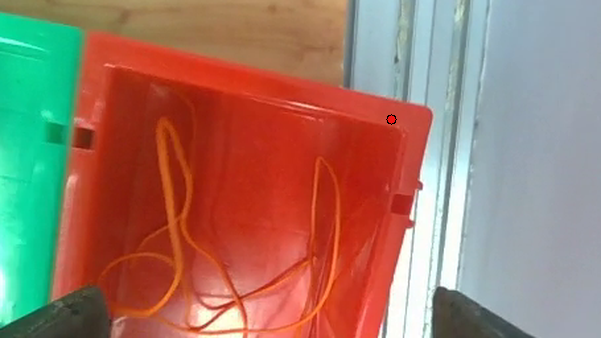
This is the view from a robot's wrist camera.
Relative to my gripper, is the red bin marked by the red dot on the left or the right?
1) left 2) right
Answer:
2) right
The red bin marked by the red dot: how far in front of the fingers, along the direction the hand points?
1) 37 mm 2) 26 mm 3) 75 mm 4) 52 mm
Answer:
3) 75 mm
